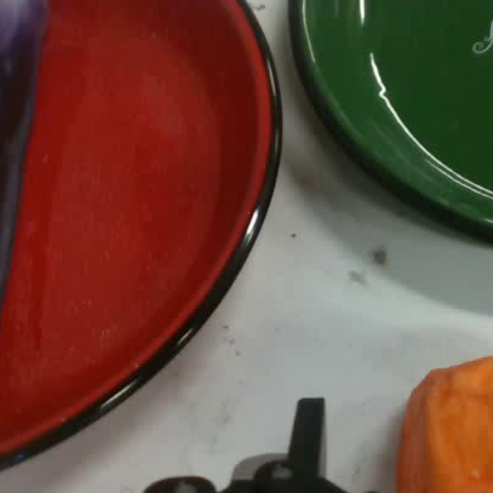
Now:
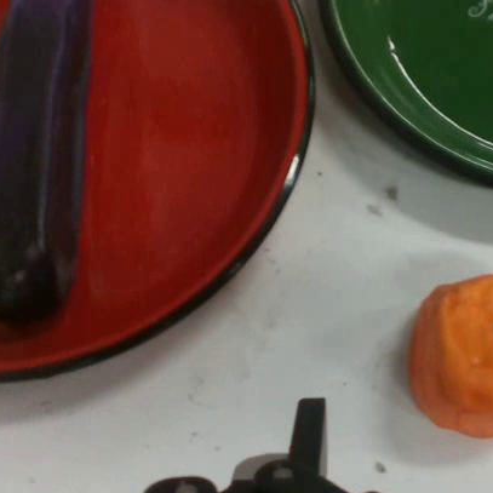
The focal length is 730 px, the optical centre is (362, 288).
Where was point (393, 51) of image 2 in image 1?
[384, 94]
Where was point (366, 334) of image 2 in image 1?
[344, 433]
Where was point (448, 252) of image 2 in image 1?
[449, 328]
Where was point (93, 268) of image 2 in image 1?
[15, 352]
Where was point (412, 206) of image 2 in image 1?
[404, 272]
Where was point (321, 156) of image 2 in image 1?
[295, 215]
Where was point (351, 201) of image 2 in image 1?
[331, 267]
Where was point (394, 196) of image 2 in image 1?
[382, 261]
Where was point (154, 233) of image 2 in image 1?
[91, 308]
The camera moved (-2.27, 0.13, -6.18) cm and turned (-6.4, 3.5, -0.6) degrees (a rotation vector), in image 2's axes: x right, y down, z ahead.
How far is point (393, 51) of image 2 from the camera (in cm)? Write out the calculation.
In image 1: (384, 94)
Lens distortion: small
Without the rotation = (384, 94) rotated by (6.4, -3.5, 0.6) degrees = (342, 4)
Parallax in x = 342 − 393 = -51 px
Pixels from centre = 342 − 362 = -20 px
Depth = (focal length × move right − pixels from centre × move ahead) / parallax = (730 × (-2.27) − (-20) × (-6.18)) / (-51) = (-1657.1 − 123.6) / (-51) = -1780.7 / (-51) = 34.9 cm
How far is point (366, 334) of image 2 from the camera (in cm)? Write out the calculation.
In image 1: (344, 433)
Lens distortion: small
Without the rotation = (344, 433) rotated by (6.4, -3.5, 0.6) degrees = (299, 350)
Parallax in x = 299 − 366 = -67 px
Pixels from centre = 299 − 362 = -63 px
Depth = (focal length × move right − pixels from centre × move ahead) / parallax = (730 × (-2.27) − (-63) × (-6.18)) / (-67) = (-1657.1 − 389.34) / (-67) = -2046.44 / (-67) = 30.5 cm
